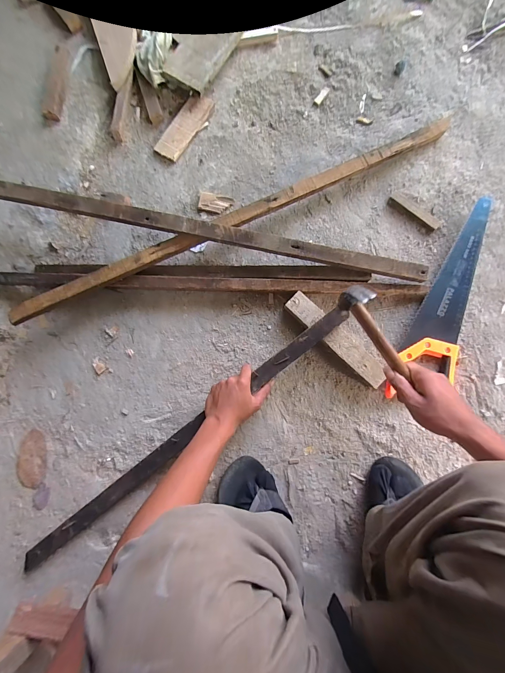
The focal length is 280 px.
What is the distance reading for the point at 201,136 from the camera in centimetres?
66.9

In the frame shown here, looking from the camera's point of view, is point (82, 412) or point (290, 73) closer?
point (82, 412)

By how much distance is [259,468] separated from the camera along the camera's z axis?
568mm

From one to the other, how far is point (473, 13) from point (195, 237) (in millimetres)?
840

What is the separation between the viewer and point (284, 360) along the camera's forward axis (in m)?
0.54

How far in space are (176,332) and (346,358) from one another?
0.36 meters

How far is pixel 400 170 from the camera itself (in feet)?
2.04

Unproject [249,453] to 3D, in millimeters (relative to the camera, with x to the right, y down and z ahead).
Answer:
(-6, 243, 582)

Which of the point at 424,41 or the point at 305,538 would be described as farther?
the point at 424,41

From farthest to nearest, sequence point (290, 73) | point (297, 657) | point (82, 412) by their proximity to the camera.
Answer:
point (290, 73), point (82, 412), point (297, 657)

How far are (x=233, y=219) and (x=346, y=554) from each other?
0.69 m

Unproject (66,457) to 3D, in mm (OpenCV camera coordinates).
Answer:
(-389, 254, 590)

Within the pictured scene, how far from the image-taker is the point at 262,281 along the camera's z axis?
1.906 ft

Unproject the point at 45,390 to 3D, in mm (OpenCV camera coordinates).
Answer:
(-452, 118, 616)

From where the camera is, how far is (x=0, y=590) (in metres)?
0.57

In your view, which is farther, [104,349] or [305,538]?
[104,349]

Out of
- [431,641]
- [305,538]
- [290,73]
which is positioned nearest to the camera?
[431,641]

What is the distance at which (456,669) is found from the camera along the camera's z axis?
0.669 ft

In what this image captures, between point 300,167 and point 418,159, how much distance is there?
0.842 ft

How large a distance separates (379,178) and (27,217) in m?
0.81

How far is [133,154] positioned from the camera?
68.2 cm

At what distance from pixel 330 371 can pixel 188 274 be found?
36.1 cm

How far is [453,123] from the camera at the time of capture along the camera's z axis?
24.42 inches
